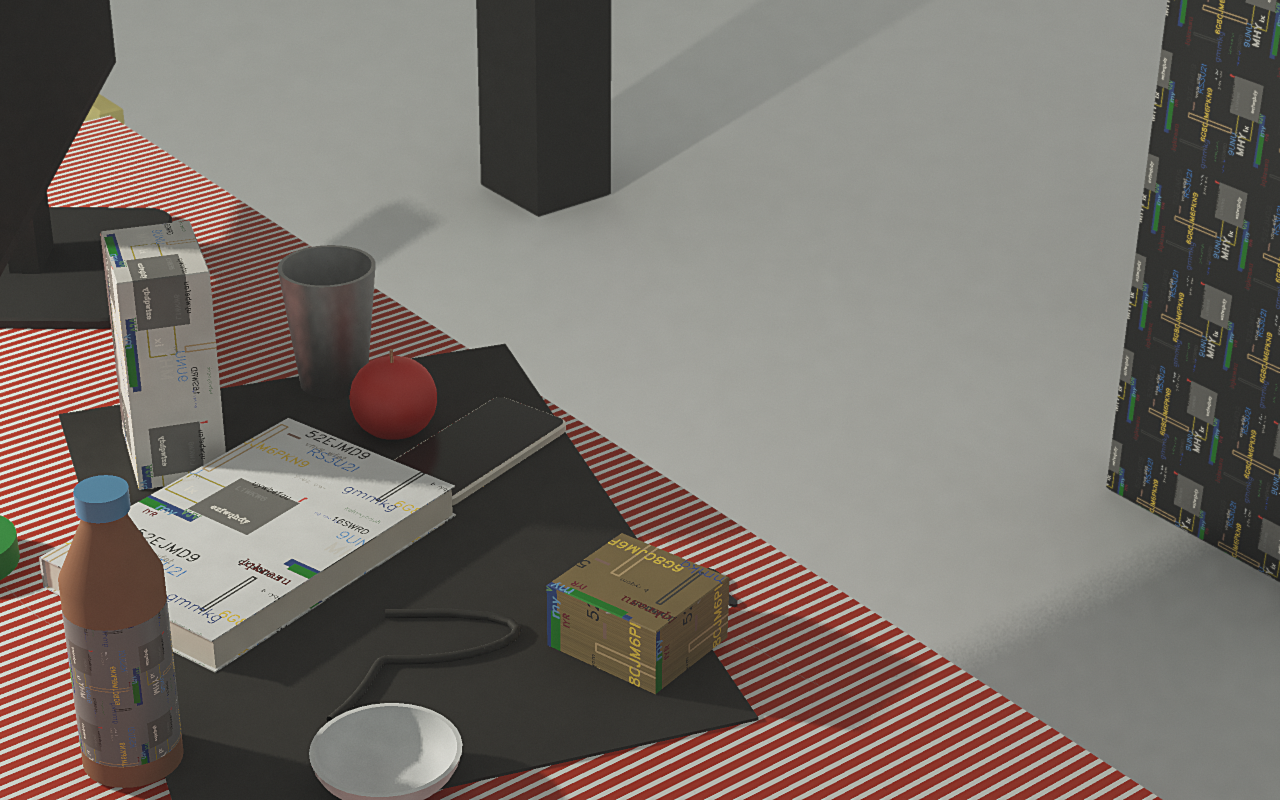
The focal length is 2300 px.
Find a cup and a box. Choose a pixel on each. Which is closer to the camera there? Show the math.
Cup: pixel (328, 315), depth ≈ 170.6 cm
Box: pixel (637, 612), depth ≈ 141.8 cm
Comparison: 141.8 < 170.6
Answer: box
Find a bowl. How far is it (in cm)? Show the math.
Location: (386, 753)
Edges: (309, 751), (461, 751)
Size in the image = 461 - 309 = 152 px
True size ≈ 8.8 cm
Depth = focal length · true size / size in the image = 2300 · 8.8 / 152 = 133.2 cm
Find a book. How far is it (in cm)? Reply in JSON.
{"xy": [274, 534], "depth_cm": 153.5}
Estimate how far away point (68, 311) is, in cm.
185.6
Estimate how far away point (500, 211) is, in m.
4.229
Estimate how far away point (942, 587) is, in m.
3.152
